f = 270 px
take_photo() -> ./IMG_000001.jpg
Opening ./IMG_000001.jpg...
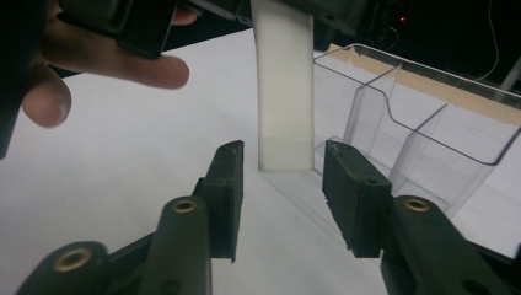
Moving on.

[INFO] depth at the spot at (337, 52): 218mm
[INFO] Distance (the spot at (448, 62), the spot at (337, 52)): 1547mm
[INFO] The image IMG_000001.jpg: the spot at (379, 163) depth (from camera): 186mm
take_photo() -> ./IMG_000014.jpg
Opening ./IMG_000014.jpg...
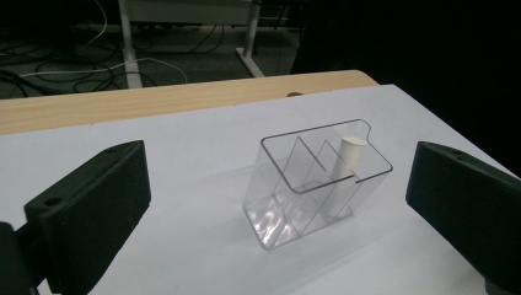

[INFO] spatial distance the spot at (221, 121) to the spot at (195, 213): 157mm
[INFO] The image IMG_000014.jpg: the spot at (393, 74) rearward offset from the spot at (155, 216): 809mm
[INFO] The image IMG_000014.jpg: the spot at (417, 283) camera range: 277mm
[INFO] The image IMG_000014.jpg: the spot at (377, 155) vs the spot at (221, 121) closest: The spot at (377, 155)
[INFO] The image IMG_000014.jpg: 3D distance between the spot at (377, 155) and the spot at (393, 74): 956mm
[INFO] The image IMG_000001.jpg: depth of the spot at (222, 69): 419mm
